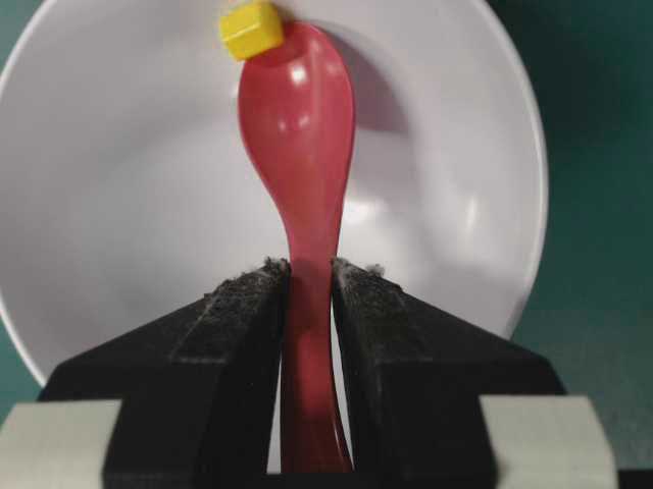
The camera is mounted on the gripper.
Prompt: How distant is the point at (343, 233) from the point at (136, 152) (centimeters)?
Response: 7.2

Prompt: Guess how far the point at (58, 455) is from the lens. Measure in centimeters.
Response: 6.9

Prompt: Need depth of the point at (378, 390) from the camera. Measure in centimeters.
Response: 8.8

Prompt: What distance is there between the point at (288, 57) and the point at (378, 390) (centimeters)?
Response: 12.5

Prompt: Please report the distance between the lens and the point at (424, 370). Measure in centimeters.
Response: 8.4

